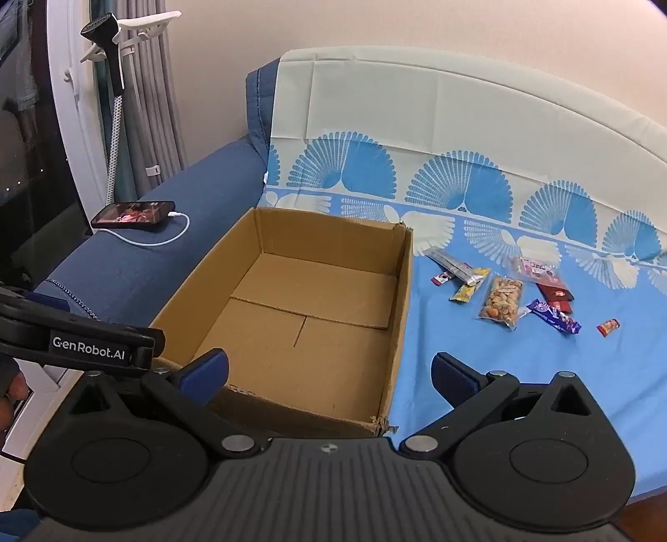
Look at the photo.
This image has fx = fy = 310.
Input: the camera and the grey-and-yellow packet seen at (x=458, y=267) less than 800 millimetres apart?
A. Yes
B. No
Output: A
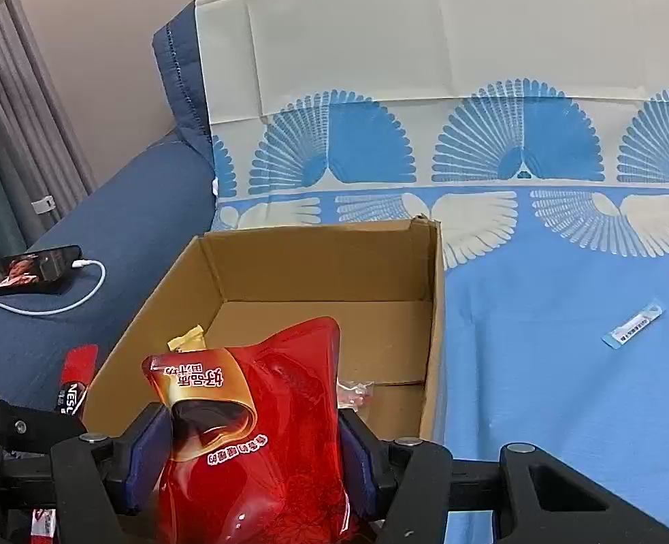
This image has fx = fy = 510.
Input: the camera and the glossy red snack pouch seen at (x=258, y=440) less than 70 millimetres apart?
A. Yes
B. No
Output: B
